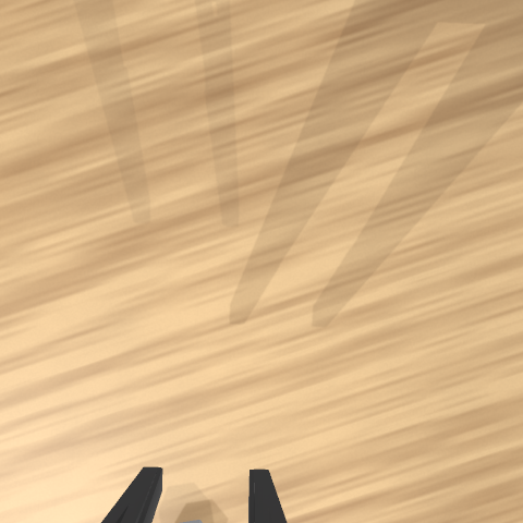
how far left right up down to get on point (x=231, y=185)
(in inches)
Right: 0.2 in; up: 3.1 in.
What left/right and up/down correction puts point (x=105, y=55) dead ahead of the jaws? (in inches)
Left: 1.5 in; up: 4.9 in.
